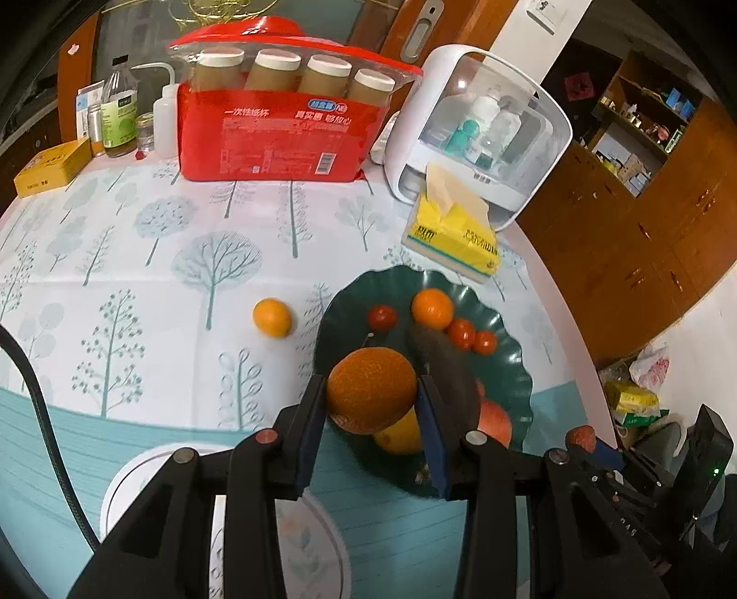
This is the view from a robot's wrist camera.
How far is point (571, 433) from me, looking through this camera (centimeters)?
18.5 centimeters
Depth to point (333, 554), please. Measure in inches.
6.1 inches
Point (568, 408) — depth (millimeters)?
319 millimeters
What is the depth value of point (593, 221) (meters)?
1.313 meters
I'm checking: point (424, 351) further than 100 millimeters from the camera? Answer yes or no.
yes
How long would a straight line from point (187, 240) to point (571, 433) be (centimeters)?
43.2 centimeters
